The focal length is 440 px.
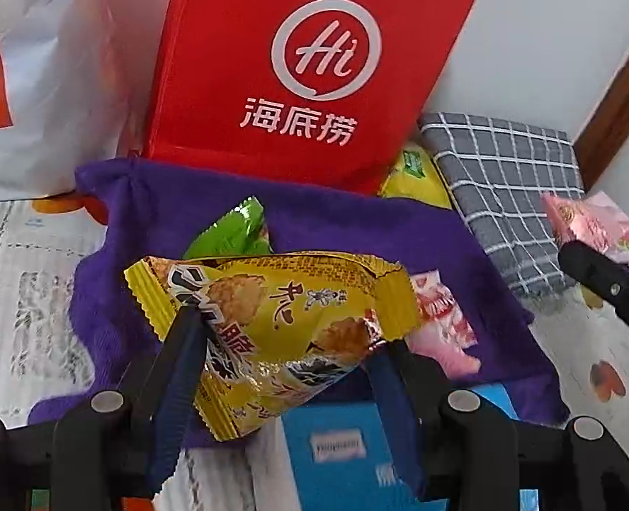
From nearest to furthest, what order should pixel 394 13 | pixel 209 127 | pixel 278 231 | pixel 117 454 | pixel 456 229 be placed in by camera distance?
1. pixel 117 454
2. pixel 394 13
3. pixel 209 127
4. pixel 278 231
5. pixel 456 229

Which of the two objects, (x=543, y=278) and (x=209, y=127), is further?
(x=543, y=278)

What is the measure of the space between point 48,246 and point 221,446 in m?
0.179

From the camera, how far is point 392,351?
100 mm

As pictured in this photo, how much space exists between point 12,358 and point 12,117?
15.0 cm

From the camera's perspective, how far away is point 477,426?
2.90 inches

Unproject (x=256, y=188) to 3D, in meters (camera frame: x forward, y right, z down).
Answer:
(0.354, -0.048, -0.055)

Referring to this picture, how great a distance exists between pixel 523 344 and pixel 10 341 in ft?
1.254

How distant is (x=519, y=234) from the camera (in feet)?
1.523

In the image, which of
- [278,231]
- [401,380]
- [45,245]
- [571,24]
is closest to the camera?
[401,380]

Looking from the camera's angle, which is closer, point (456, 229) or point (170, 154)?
point (170, 154)

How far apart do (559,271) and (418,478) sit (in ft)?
1.516

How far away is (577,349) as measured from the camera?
41.5 centimetres

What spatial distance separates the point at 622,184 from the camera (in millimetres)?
618

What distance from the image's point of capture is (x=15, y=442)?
0.214ft

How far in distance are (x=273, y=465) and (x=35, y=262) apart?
20.2 centimetres

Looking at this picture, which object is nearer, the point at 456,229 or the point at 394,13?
the point at 394,13

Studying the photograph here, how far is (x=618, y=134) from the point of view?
0.600 meters

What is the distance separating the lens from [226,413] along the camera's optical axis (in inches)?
5.00

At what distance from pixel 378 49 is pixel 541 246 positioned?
317 millimetres

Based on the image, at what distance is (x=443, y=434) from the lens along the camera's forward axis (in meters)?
0.077

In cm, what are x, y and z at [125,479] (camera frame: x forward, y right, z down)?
(6.5, -3.2, 4.1)

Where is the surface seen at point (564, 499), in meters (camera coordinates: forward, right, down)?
(0.059, 0.045, 0.044)
